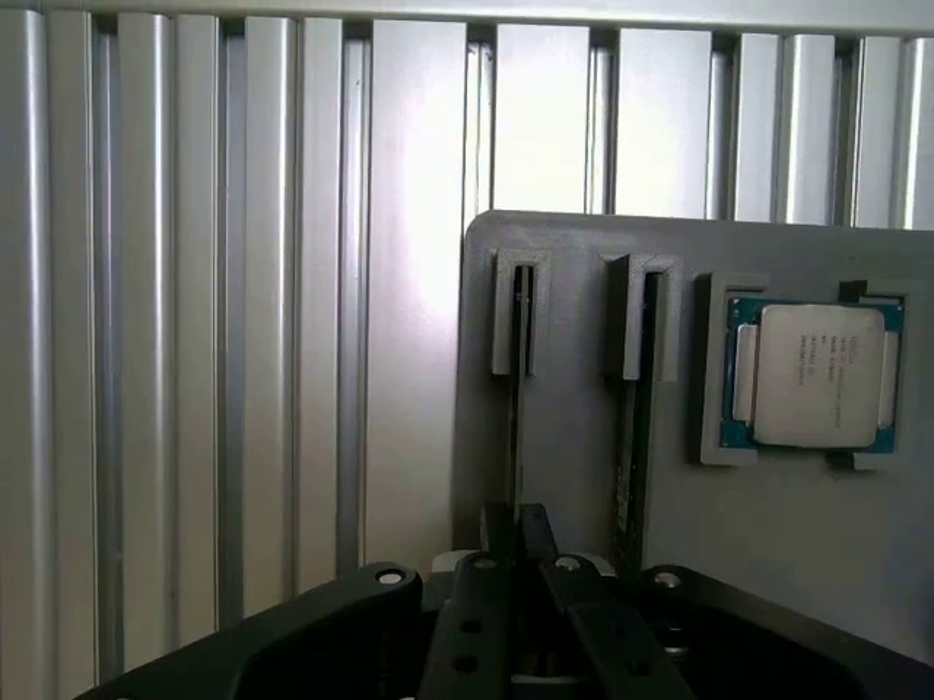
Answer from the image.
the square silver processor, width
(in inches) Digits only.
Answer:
1.5
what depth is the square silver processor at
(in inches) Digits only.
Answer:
6.6
